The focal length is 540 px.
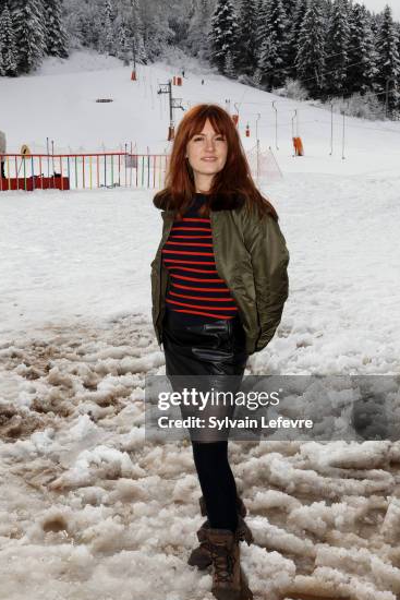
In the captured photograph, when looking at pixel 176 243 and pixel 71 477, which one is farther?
pixel 71 477

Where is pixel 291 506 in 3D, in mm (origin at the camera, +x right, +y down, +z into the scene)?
(454, 1025, 2678)

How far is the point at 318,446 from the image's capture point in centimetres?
320

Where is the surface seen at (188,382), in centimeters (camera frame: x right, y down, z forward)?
(-5, 33, 213)

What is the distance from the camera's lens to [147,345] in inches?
186

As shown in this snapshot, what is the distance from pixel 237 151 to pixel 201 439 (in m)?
1.16

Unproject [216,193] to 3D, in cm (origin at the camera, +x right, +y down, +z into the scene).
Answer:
(6, -42, 212)

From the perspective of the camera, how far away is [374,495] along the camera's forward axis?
2747mm

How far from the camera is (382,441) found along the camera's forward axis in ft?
10.7

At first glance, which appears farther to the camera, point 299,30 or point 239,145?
point 299,30

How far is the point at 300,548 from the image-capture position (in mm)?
2412

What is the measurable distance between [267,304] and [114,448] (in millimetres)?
1549

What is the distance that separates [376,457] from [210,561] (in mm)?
1271

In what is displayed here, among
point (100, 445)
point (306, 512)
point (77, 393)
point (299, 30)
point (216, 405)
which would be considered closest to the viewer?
point (216, 405)

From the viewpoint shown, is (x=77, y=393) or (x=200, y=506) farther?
(x=77, y=393)

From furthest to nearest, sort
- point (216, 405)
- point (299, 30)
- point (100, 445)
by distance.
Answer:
point (299, 30) > point (100, 445) > point (216, 405)

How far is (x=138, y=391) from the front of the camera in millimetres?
3894

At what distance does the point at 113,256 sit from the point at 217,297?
6202mm

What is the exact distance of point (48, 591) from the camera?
2.16 m

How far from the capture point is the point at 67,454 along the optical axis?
10.4 feet

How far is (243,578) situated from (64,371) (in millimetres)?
2411

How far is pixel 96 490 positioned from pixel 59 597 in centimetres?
68

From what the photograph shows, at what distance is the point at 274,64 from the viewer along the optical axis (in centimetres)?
6383
